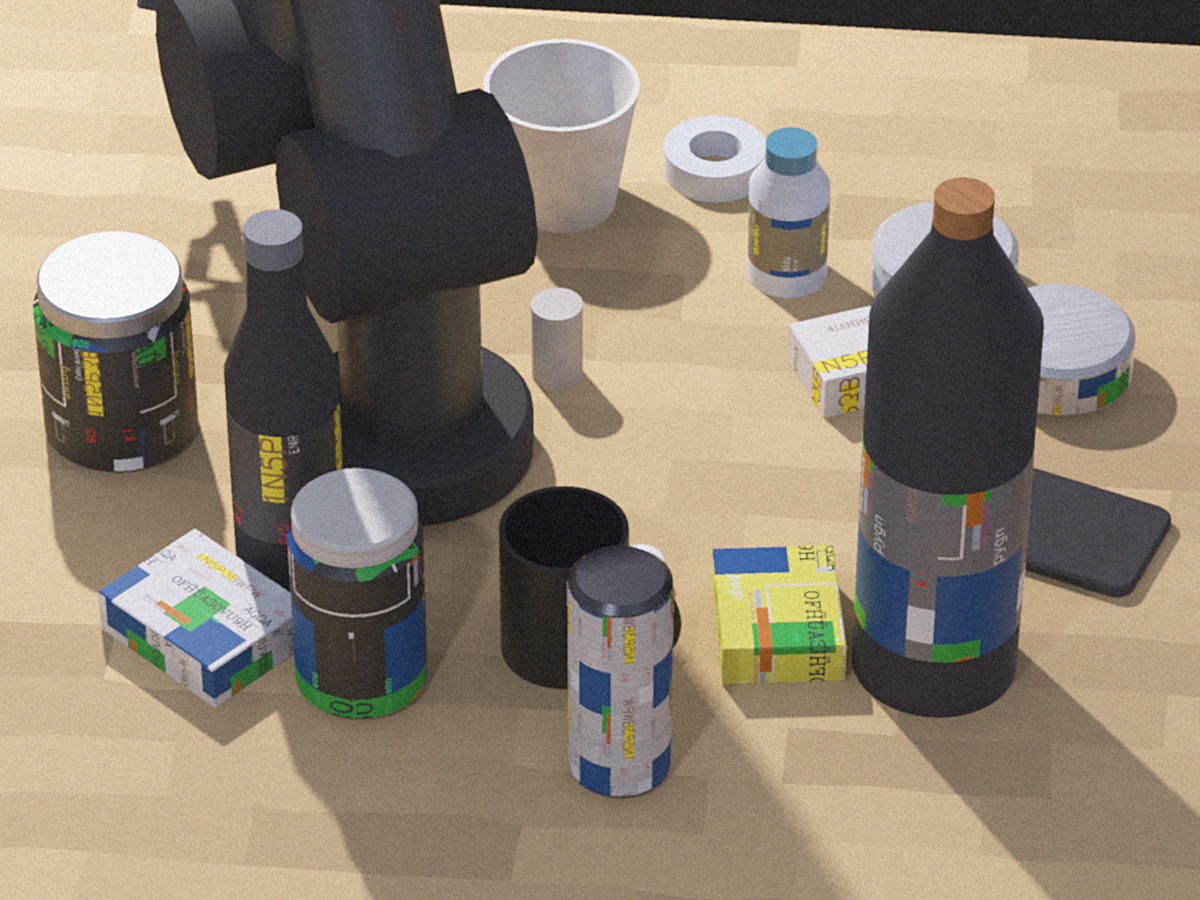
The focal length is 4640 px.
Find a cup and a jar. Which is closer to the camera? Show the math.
Cup: at (568, 125), depth ≈ 278.9 cm
Jar: at (357, 593), depth ≈ 237.6 cm
Compare the depths: 237.6 < 278.9
Closer to the camera: jar
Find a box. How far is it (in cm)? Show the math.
Location: (201, 617)
Opposite edges: (135, 568), (275, 666)
Size in the image = √((275 − 135)² + (666 − 568)²) = 171 px
Physical size ≈ 9.5 cm
Depth = focal length × physical size / size in the image = 4640 × 9.5 / 171 = 257.8 cm
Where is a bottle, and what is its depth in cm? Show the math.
Location: (277, 396)
Opposite edges: (225, 403), (338, 397)
Size in the image = √((338 − 225)² + (403 − 397)²) = 113 px
Physical size ≈ 5.9 cm
Depth = focal length × physical size / size in the image = 4640 × 5.9 / 113 = 242.3 cm
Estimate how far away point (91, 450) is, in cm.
257.6
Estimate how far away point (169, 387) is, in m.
2.56
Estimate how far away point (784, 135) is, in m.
2.67
